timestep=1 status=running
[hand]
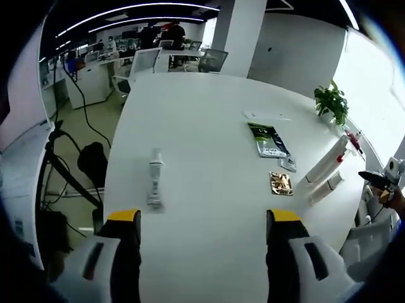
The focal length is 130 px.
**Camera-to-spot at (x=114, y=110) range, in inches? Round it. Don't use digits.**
Sixty-five inches

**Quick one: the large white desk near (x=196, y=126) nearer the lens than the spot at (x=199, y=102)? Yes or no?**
Yes

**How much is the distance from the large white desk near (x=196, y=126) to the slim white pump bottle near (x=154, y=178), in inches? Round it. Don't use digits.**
Eight inches

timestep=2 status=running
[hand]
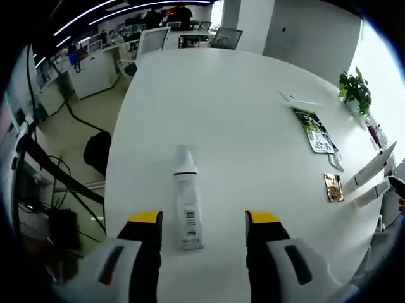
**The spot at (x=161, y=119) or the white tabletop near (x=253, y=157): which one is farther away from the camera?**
The spot at (x=161, y=119)

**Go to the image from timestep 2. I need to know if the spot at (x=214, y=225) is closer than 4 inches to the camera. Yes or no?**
No

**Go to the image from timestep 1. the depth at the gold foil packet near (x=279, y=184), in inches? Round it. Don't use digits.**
Eleven inches

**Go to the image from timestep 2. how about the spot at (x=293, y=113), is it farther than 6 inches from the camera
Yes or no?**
Yes

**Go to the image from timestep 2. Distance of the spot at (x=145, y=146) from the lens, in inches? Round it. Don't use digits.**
Eight inches

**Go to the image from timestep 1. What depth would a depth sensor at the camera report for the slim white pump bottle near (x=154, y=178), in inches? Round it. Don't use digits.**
Nine inches

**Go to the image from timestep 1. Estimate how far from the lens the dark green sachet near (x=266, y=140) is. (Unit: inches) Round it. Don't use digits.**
Fifteen inches

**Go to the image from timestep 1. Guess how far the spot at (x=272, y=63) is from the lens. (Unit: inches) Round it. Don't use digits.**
Ninety-three inches

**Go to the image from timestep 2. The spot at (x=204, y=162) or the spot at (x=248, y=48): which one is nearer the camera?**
The spot at (x=204, y=162)

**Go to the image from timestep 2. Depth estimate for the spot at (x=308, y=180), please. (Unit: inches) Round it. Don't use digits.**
Seven inches

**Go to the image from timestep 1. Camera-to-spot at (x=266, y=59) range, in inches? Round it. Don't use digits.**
Ninety-six inches

